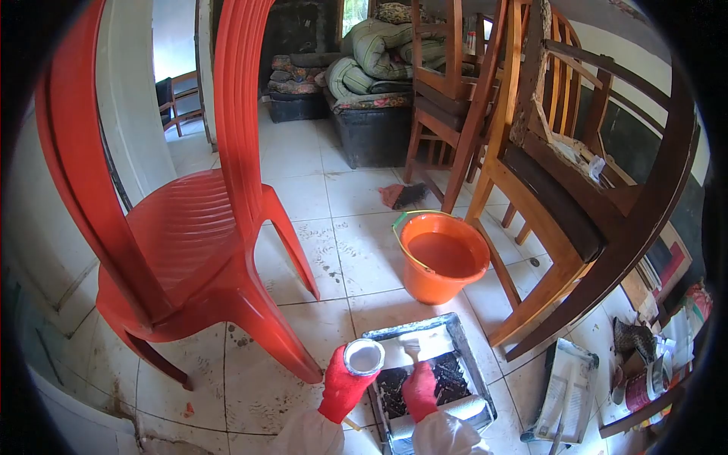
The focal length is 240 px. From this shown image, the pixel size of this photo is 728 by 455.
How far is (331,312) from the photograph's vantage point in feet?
2.229

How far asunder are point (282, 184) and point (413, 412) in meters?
1.173

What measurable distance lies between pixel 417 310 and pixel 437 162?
975 millimetres

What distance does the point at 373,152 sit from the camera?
1219mm

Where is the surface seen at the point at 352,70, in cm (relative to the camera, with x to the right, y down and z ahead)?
(-5.9, -89.9, 103.1)

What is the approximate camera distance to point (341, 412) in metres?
0.294

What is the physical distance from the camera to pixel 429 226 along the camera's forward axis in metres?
0.691

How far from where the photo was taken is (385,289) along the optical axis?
0.744 m

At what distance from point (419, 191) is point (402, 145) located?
28.3 centimetres

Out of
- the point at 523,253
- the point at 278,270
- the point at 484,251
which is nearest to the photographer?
the point at 484,251

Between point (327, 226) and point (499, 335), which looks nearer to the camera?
point (499, 335)

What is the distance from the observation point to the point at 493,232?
1.024 m

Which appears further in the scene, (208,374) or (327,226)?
(327,226)

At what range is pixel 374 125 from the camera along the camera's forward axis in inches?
43.38

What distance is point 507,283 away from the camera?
1.807 feet

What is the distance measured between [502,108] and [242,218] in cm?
68.2

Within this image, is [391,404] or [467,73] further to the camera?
[467,73]

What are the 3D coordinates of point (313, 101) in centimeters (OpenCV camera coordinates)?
(-47.0, -128.5, 192.9)

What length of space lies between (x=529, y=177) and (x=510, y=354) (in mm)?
510

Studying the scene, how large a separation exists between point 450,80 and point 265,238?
0.886 metres

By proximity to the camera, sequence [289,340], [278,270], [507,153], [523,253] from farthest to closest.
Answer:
[523,253]
[278,270]
[507,153]
[289,340]

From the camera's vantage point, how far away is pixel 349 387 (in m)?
0.326

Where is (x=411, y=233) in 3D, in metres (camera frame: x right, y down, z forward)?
(0.138, -0.010, 0.666)
